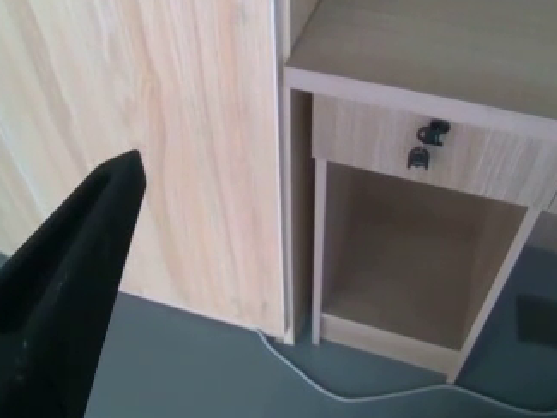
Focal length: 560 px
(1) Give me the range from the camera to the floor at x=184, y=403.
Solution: It's about 38.8 in away.
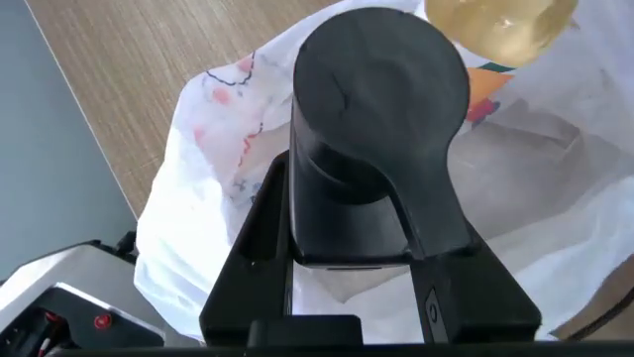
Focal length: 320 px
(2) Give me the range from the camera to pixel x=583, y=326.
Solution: It's about 8.6 in away.
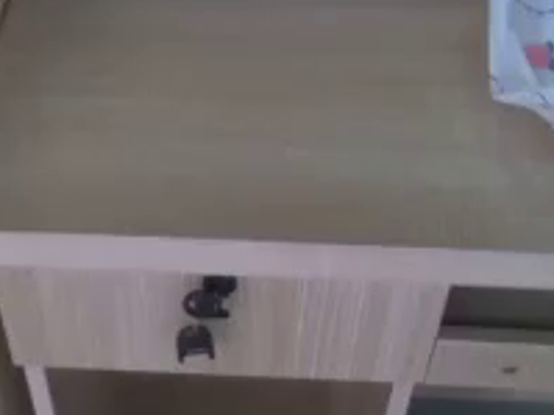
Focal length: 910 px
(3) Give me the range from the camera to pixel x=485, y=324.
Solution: It's about 22.8 in away.
